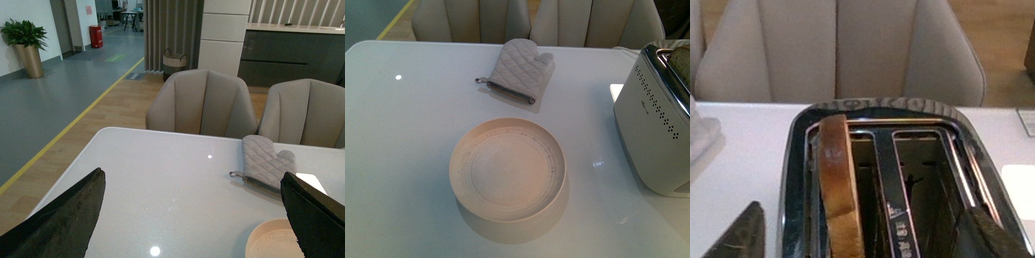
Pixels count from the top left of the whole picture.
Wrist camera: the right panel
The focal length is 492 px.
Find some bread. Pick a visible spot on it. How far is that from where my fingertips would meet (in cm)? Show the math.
Where the fingertips would meet: pixel (860, 222), depth ~ 10.0 cm
Bread: pixel (839, 200), depth ~ 29.6 cm
Ahead = object depth - fingertip depth = 29.6 - 10.0 = 19.6 cm
Right of the fingertips ~ 0.3 cm
Down from the fingertips ~ 3.1 cm
Distance = sqrt(ahead**2 + right**2 + down**2) = sqrt(19.6**2 + 0.3**2 + 3.1**2) = 19.8 cm
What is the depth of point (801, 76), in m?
0.947
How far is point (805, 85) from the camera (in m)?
0.952
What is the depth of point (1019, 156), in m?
0.679
